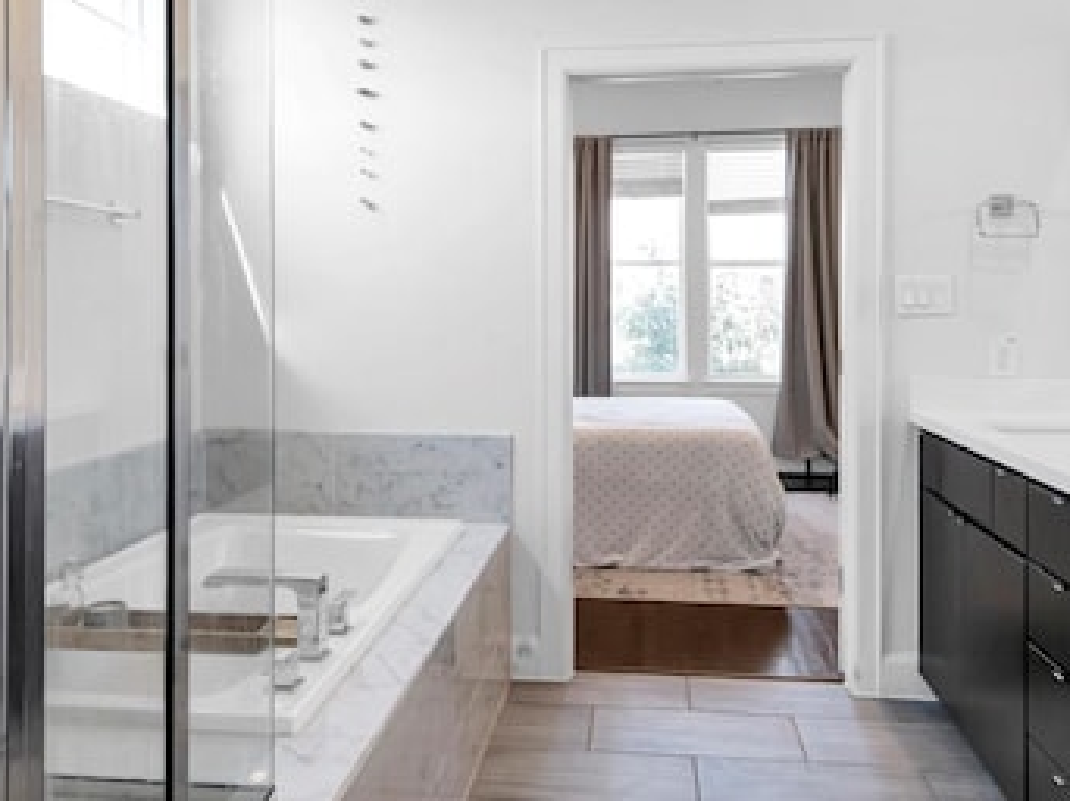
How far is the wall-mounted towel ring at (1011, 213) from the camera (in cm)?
293.8
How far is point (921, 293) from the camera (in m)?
2.957
